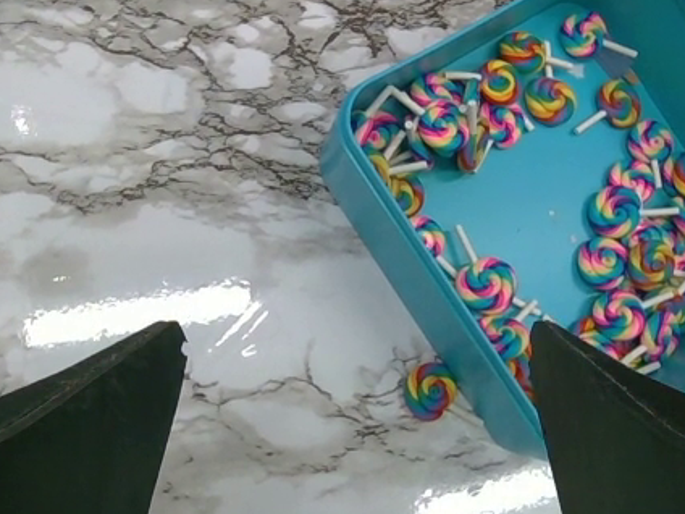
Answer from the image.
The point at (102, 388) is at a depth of 11 cm.
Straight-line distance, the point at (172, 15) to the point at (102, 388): 24 cm.
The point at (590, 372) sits 11 cm from the camera.
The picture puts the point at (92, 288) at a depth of 28 cm.
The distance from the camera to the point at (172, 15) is 30 cm.
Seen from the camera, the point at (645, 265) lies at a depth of 30 cm.
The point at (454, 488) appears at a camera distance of 29 cm.
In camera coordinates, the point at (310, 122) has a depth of 30 cm.
